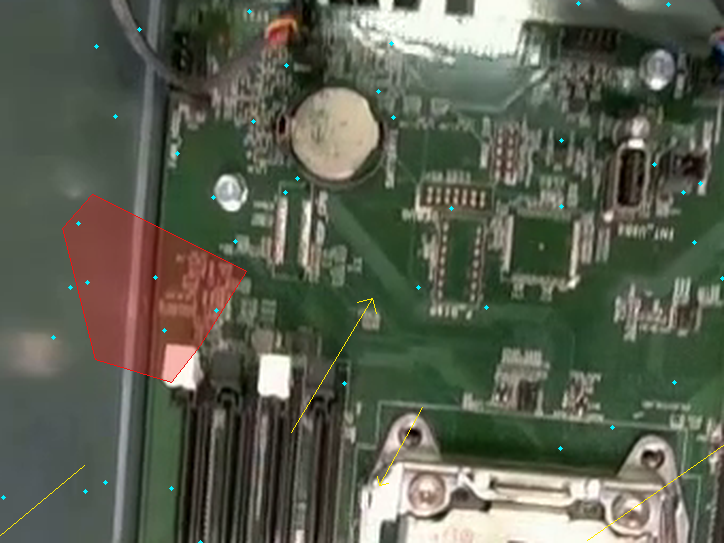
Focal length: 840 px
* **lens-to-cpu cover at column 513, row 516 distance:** 18.3 centimeters
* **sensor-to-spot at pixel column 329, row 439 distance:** 19.3 centimeters
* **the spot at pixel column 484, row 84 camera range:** 19.6 centimeters
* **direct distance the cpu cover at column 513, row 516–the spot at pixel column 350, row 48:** 11.3 centimeters
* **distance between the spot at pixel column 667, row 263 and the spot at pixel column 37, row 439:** 13.7 centimeters
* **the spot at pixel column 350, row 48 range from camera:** 20.0 centimeters
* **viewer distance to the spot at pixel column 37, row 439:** 15.8 centimeters
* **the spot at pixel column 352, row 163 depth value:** 19.3 centimeters
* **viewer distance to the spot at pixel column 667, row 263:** 18.9 centimeters
